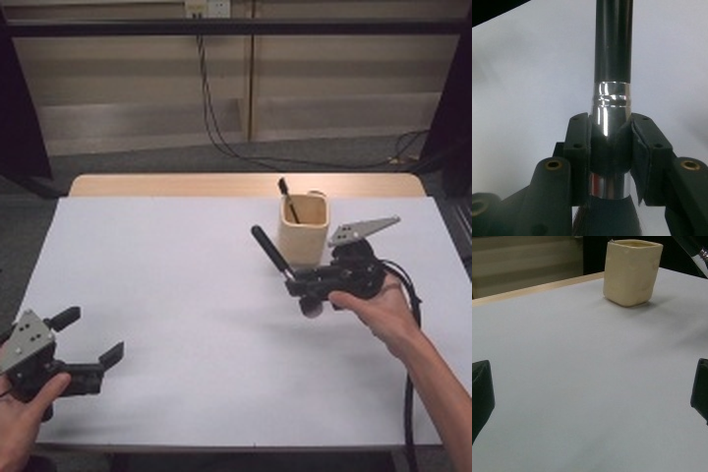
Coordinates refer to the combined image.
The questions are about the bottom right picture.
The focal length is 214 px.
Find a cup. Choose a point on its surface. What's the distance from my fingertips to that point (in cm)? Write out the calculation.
Where the fingertips would meet: pixel (589, 368), depth ≈ 11.4 cm
Cup: pixel (631, 271), depth ≈ 37.5 cm
Forward = object depth - fingertip depth = 37.5 - 11.4 = 26.1 cm
Right of the fingertips ≈ 9.7 cm
Down from the fingertips ≈ -15.3 cm
Total distance = sqrt(forward^2 + right^2 + down^2) = sqrt(26.1^2 + 9.7^2 + (-15.3)^2) = 31.8 cm
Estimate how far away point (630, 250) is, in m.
0.359
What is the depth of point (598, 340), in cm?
32.1
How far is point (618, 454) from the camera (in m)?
0.177
